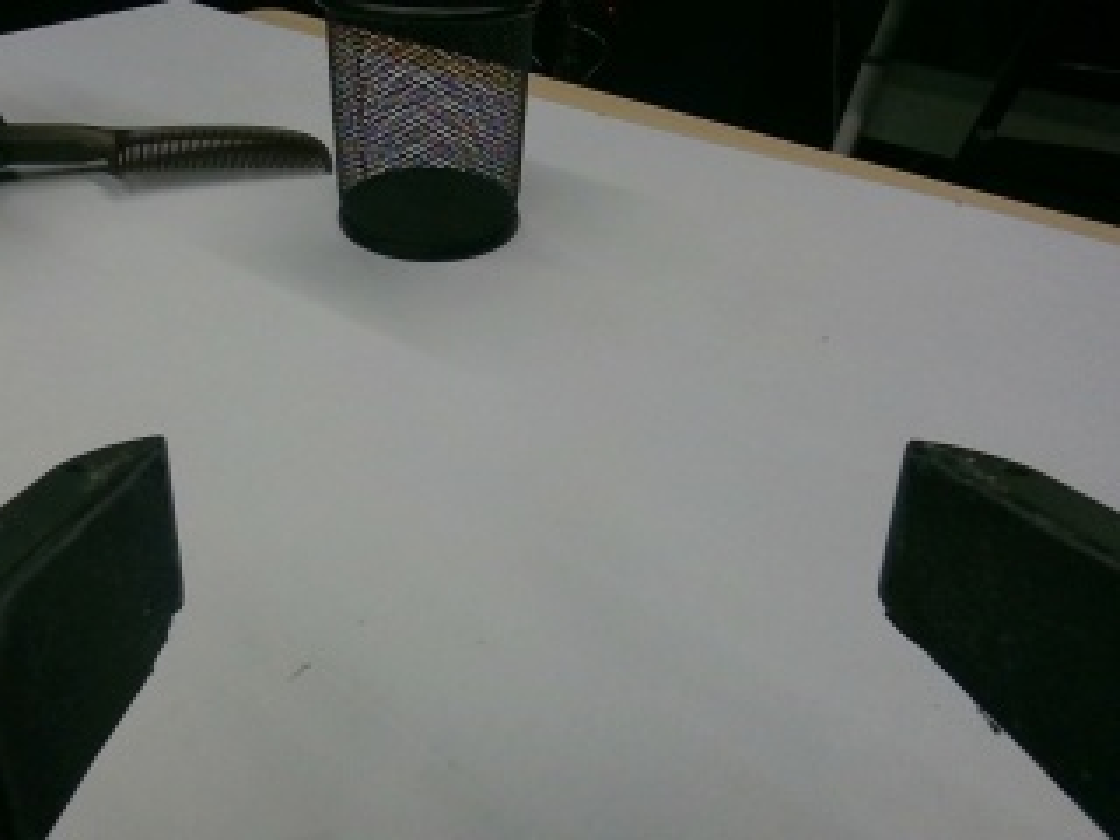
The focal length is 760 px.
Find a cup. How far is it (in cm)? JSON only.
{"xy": [428, 57], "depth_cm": 27.0}
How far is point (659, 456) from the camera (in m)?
0.239
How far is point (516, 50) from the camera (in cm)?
28.2
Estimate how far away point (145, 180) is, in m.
0.372
